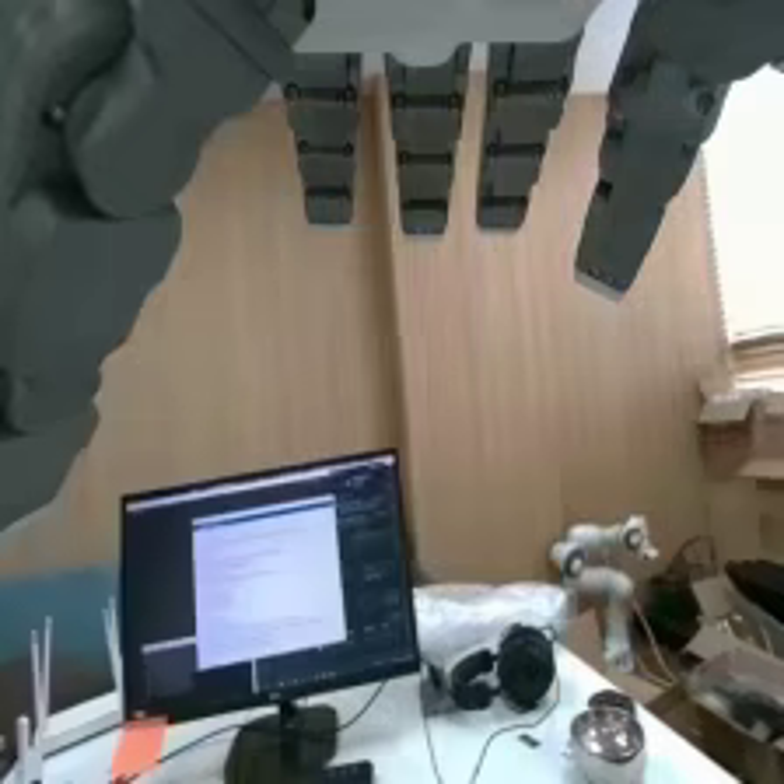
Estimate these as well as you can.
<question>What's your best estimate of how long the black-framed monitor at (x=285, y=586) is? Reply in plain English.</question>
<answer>Roughly 0.541 m.</answer>
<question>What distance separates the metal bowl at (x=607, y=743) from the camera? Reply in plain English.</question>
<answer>Estimated at 0.730 m.</answer>
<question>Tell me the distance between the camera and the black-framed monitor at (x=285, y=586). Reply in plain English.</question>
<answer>Estimated at 0.911 m.</answer>
